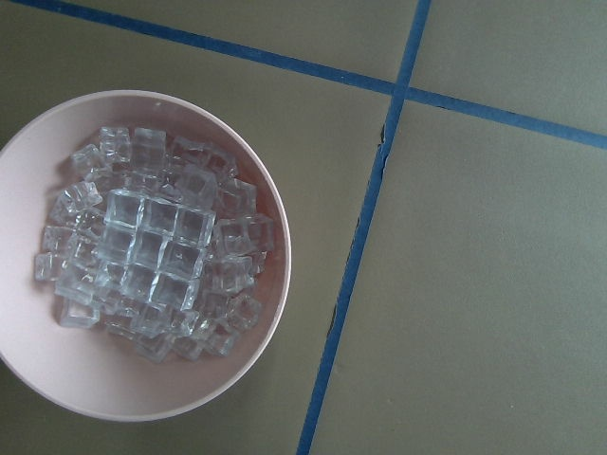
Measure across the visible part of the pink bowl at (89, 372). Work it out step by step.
Actual size ≈ 20.0 cm
Edge pixels: (145, 92), (145, 420)
Size in the image = 420 - 92 = 328 px
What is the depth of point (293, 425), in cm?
35.8
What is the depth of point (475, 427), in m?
0.35
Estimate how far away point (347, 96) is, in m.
0.35
